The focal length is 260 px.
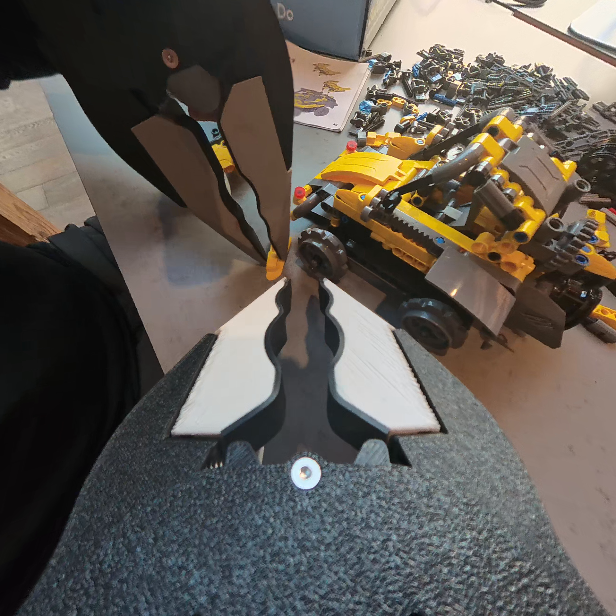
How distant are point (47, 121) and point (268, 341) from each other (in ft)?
6.669

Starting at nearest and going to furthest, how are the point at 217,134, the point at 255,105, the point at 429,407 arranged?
the point at 429,407
the point at 255,105
the point at 217,134

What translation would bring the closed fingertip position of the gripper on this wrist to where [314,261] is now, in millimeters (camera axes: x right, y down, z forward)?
(5, -16, 16)

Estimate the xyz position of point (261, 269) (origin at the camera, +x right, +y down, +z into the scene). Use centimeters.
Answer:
(-3.5, -2.9, 19.3)

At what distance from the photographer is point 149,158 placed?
0.127 metres

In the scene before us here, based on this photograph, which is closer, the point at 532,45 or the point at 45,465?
the point at 45,465

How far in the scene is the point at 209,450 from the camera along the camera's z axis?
5.9 centimetres

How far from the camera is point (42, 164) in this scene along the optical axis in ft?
3.891

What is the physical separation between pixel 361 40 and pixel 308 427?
1.309ft

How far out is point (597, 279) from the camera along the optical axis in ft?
0.425

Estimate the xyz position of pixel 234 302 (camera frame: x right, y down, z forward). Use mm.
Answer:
(-52, -4, 182)

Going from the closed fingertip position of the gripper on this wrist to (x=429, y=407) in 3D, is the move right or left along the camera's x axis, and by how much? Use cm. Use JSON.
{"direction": "right", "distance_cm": 3.3}

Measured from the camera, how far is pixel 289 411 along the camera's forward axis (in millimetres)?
154

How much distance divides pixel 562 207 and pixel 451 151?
7.4cm

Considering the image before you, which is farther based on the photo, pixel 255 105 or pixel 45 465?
pixel 45 465

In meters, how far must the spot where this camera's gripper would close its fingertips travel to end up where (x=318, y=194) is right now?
0.070

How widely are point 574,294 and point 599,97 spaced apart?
31.9 centimetres

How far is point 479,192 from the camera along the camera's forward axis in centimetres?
11.1

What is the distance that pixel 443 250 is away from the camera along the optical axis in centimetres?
13.5

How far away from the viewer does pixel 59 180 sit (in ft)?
3.758

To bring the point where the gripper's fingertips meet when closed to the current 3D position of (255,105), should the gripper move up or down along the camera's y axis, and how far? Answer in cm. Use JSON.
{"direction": "up", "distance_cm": 7.9}

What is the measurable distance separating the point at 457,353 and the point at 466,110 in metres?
0.253

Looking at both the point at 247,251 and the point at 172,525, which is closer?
the point at 172,525

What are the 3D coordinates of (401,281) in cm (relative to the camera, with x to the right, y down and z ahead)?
(5.9, -1.7, 16.3)

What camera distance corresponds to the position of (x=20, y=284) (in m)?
0.189

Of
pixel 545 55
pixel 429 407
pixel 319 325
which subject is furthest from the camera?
pixel 545 55

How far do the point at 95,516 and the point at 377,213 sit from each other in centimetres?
15.6
